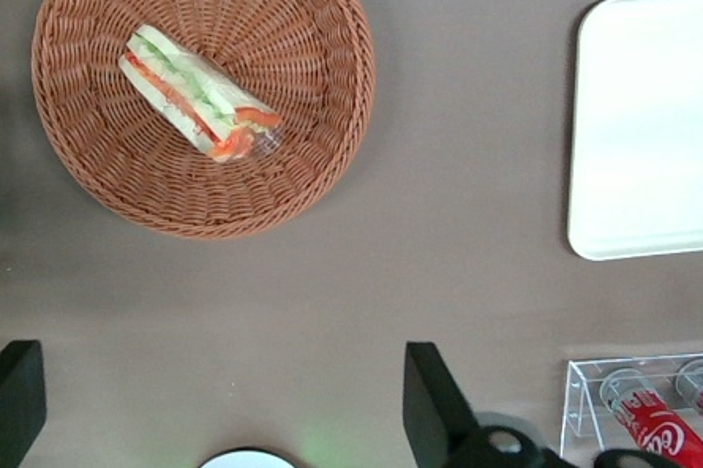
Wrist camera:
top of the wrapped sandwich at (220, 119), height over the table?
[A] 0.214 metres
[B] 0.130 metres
B

